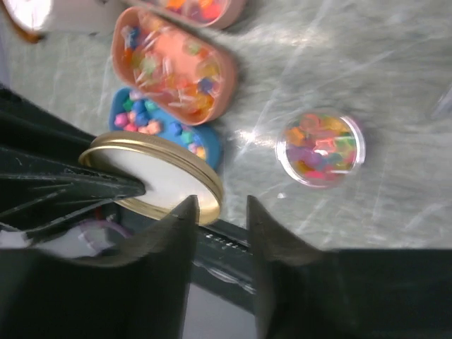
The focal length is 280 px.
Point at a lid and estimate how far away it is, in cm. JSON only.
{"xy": [171, 173], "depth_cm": 14.9}
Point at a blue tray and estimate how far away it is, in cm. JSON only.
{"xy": [205, 135], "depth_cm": 37.7}
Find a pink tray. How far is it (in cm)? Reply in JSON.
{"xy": [171, 45], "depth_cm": 39.2}
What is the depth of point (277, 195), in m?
0.385
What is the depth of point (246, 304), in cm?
46.3
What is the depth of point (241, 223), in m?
0.429
